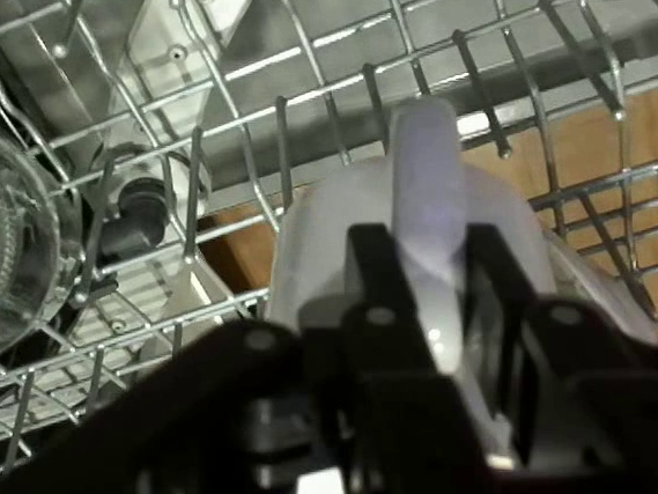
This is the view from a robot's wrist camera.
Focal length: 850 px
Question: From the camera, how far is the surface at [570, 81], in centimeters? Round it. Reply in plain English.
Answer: About 81cm.

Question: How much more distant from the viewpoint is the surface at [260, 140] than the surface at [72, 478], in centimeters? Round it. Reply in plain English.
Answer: My estimate is 76cm.

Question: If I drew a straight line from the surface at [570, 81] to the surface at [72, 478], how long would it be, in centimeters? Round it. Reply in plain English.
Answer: My estimate is 78cm.

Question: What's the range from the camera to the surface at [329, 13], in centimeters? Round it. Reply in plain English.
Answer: The surface at [329, 13] sits about 78cm away.

